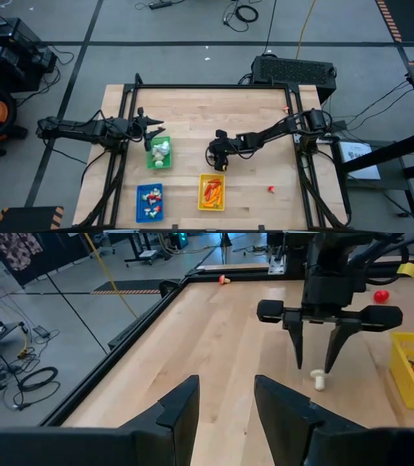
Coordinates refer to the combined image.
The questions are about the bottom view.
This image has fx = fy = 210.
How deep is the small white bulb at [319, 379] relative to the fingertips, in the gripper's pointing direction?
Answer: 20.7 centimeters
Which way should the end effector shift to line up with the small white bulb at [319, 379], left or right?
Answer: Right
